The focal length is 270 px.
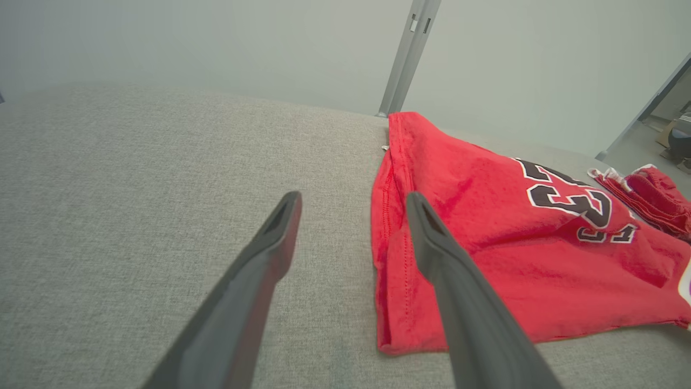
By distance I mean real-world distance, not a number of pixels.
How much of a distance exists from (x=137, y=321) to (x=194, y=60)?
632 mm

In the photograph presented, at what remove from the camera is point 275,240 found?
0.08 m

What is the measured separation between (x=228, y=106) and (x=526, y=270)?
369 mm

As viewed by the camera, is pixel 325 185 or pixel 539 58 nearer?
pixel 325 185

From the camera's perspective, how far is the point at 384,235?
0.22 m

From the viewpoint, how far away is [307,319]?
0.16 meters

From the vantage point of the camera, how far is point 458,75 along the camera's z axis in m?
0.73

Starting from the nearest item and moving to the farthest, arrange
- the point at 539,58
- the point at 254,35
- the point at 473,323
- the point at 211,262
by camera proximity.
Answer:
the point at 473,323 < the point at 211,262 < the point at 254,35 < the point at 539,58

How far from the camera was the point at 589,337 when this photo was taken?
0.20 m

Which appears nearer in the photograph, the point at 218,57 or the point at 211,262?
the point at 211,262

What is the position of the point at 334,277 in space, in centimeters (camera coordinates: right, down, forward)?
(-0.8, 6.4, 18.6)

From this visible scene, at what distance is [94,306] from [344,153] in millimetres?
240

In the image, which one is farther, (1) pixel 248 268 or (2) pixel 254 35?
(2) pixel 254 35

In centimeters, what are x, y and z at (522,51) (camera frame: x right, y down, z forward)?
(48.9, -38.0, 71.6)

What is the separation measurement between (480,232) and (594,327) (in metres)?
0.11

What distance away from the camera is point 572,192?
0.24 m

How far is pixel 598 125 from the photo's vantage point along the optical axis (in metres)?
0.96

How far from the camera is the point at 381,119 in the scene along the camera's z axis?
429 millimetres

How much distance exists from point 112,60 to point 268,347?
729 mm

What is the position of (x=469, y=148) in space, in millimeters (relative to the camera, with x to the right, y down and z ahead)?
(140, -45, 299)

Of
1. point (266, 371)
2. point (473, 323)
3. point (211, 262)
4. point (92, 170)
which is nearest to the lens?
point (473, 323)

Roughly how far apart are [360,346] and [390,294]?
36mm

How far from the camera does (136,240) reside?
0.17 metres
